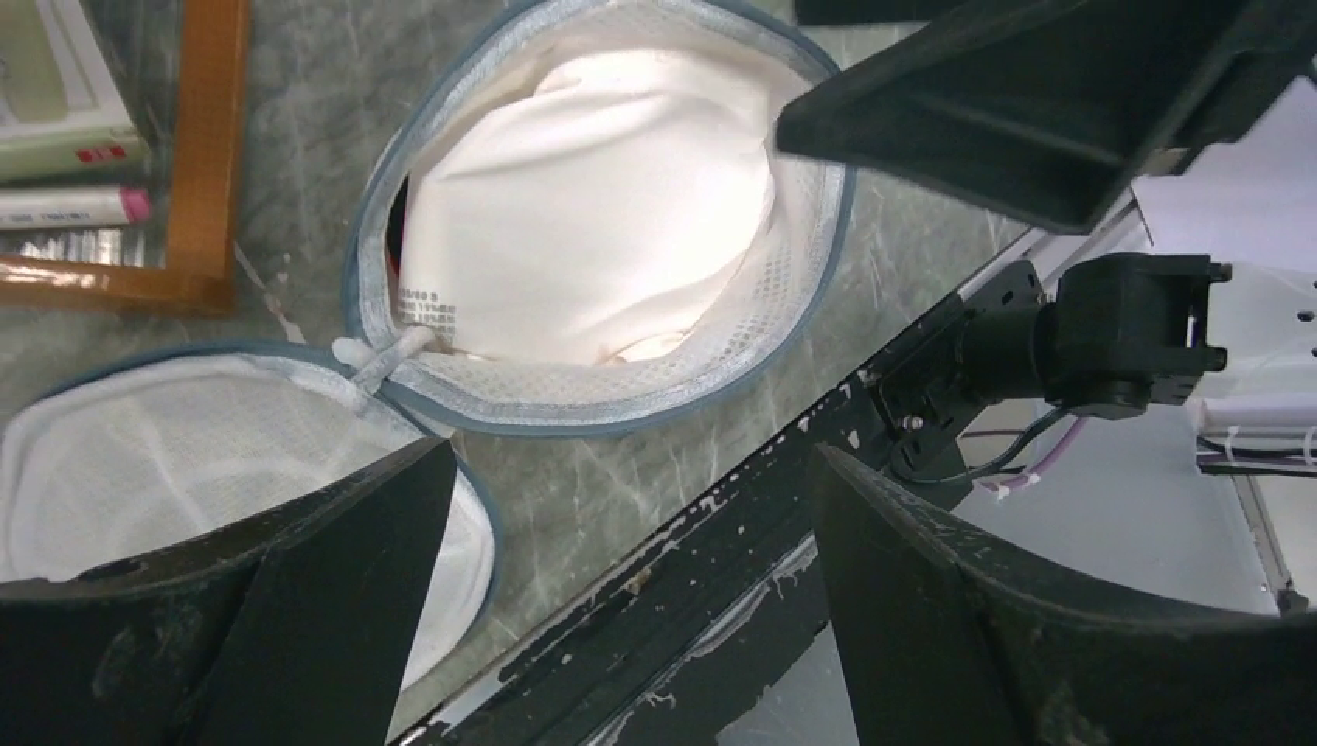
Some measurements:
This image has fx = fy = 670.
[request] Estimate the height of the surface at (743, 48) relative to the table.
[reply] 0.141 metres
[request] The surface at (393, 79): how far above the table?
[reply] 0.000 metres
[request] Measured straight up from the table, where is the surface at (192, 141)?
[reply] 0.024 metres
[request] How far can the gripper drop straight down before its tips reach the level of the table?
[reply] 0.183 metres
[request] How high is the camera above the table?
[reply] 0.318 metres
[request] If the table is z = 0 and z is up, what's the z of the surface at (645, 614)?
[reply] 0.000 metres
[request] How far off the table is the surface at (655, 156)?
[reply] 0.118 metres
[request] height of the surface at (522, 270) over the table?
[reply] 0.095 metres
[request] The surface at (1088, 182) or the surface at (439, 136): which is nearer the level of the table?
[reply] the surface at (439, 136)
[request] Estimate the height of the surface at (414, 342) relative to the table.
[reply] 0.095 metres
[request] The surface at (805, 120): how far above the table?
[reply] 0.194 metres
